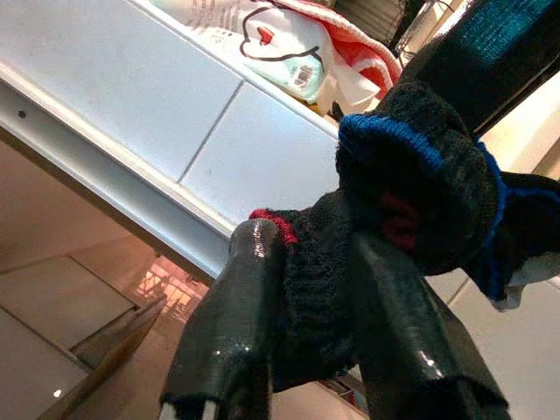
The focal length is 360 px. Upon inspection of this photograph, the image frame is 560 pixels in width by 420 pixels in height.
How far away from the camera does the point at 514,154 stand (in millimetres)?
552

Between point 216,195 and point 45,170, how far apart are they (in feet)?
0.624

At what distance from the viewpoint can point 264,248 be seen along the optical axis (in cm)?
8.5

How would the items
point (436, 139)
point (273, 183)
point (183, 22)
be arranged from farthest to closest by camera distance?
point (183, 22) → point (273, 183) → point (436, 139)

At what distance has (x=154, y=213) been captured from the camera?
35.0 centimetres

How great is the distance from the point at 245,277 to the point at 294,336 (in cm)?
2.7

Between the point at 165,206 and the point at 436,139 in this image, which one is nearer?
the point at 436,139

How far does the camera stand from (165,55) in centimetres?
35.7

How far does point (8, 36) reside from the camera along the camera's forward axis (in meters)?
0.376

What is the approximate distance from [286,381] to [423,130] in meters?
0.071

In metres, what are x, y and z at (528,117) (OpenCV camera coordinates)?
(0.411, -0.162, 0.585)

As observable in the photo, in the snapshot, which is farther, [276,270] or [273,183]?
[273,183]

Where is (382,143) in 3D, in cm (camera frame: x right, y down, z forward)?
(2.3, -1.6, 8.0)

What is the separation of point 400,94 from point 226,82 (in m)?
0.301

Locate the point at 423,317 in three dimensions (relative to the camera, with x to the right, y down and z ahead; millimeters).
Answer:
(25, 19, 63)

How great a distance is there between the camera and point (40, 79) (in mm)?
375

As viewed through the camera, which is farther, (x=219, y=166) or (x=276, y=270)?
(x=219, y=166)

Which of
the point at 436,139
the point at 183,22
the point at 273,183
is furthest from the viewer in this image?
the point at 183,22

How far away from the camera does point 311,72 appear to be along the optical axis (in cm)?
38.2

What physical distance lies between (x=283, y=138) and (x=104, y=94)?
0.642ft

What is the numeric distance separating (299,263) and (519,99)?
0.257ft

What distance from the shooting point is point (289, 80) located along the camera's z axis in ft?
1.249

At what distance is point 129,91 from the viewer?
0.363 meters
